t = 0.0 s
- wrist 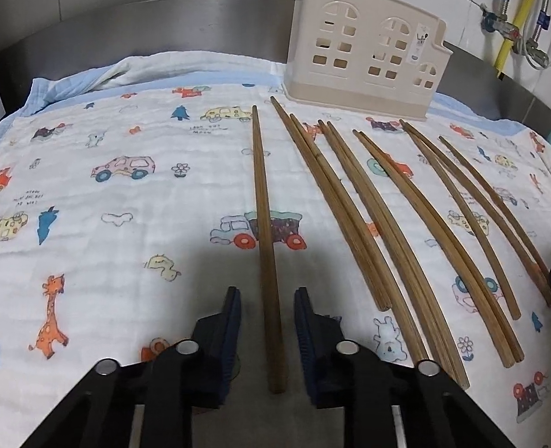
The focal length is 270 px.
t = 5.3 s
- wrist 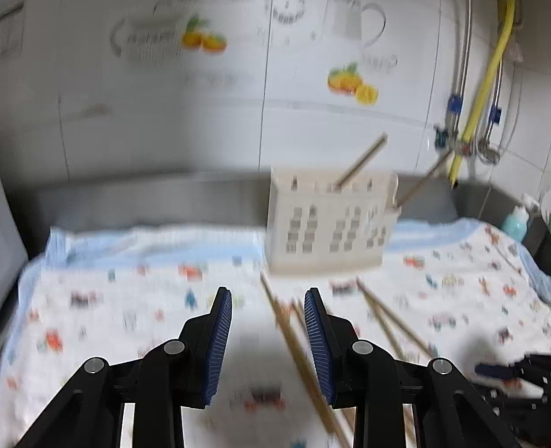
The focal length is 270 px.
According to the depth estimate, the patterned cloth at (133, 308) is 30.9 cm from the camera.
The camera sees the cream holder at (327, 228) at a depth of 35.5 cm.
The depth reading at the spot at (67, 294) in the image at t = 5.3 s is 30.1 cm.
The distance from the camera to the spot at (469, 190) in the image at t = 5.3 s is 56.6 cm.
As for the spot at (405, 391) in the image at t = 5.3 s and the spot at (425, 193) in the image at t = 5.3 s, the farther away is the spot at (425, 193) in the image at t = 5.3 s.
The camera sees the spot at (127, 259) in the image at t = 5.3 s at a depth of 38.6 cm.
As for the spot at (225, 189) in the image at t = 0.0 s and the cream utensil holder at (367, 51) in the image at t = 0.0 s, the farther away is the cream utensil holder at (367, 51) in the image at t = 0.0 s.
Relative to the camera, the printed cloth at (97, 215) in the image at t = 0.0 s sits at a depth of 15.0 cm.
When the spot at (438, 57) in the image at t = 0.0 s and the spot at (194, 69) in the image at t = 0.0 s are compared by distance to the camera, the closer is the spot at (438, 57) in the image at t = 0.0 s.
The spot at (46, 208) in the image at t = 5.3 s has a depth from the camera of 34.6 cm.
